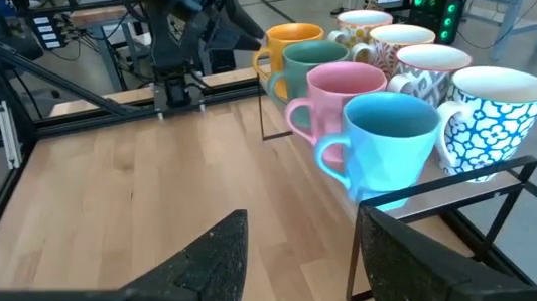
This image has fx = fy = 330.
If this photo were printed on thin paper and viewed from the back against a light, which side would the mug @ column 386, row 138 be on, left or right? left
Because of the mug, which side of the frame is the safe lane, left or right? left
